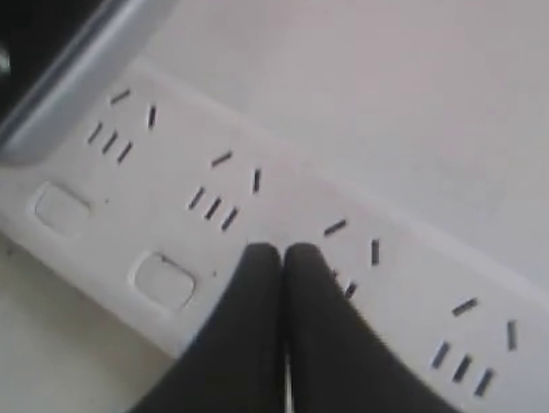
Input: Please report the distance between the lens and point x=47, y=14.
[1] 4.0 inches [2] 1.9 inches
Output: 1
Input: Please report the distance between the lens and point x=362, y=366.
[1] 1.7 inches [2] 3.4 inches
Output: 2
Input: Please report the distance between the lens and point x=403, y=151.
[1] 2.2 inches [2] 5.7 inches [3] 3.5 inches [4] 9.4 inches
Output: 4
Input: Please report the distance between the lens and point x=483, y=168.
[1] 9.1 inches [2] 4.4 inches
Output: 1
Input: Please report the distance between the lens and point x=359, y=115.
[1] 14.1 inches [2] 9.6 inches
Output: 2
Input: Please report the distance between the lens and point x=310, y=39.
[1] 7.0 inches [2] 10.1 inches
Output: 2
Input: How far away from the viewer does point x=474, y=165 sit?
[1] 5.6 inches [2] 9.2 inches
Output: 2
